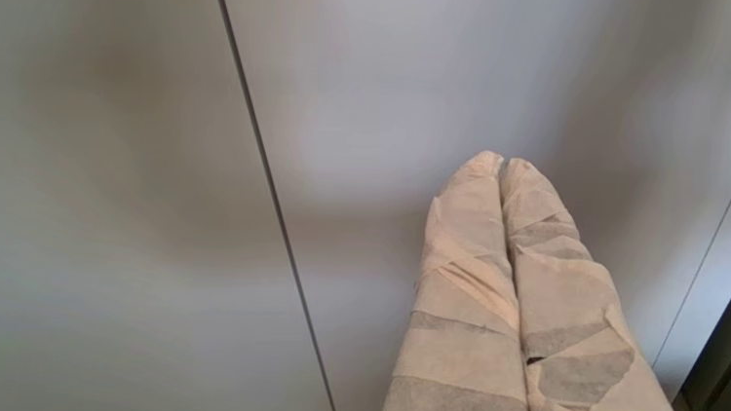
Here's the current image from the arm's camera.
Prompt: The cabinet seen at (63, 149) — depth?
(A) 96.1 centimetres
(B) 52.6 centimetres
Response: B

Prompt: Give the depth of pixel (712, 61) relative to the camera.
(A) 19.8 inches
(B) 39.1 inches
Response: A

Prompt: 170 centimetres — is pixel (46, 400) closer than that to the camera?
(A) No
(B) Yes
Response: B

